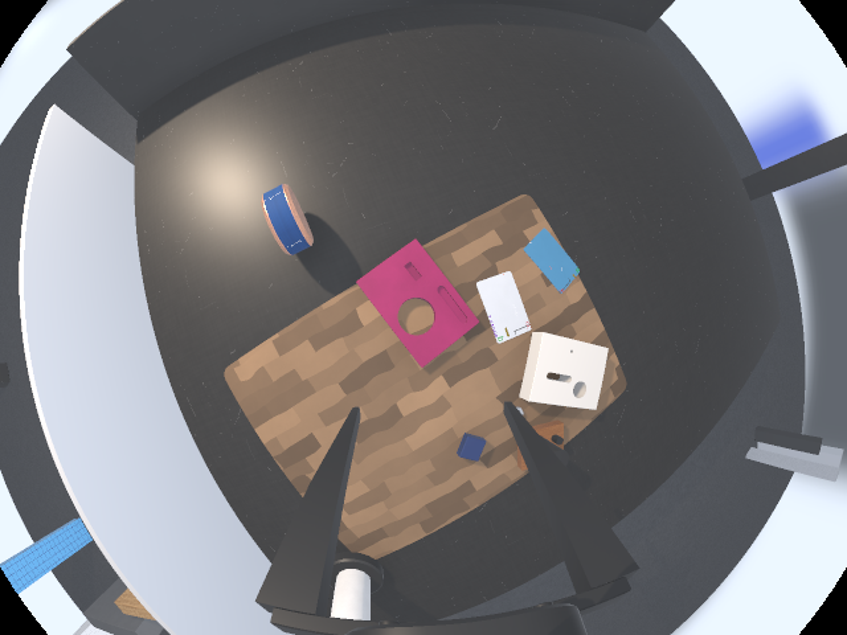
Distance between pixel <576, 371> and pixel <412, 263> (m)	0.26
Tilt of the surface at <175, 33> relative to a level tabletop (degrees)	90
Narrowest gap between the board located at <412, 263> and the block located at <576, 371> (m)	0.08
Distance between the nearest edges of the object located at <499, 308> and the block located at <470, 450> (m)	0.13
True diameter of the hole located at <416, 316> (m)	0.05
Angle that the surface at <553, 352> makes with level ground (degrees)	0
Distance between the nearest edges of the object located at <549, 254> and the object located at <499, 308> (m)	0.04
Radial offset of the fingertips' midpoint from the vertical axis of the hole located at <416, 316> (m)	0.06
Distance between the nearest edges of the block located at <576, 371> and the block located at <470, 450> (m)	0.07
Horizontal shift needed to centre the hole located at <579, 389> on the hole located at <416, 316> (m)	0.24
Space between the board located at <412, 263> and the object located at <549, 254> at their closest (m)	0.12
